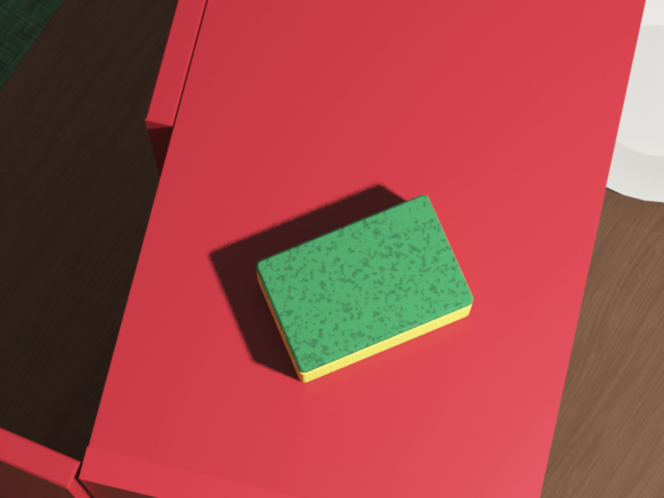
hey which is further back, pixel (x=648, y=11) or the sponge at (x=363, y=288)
Measured from the camera, the farther of pixel (x=648, y=11) and the sponge at (x=363, y=288) is pixel (x=648, y=11).
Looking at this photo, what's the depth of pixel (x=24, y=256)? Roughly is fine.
Pixel (x=24, y=256) appears at a camera distance of 5 ft.
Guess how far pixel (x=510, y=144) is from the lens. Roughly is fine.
In this image, the depth of pixel (x=510, y=144) is roughly 3 ft.
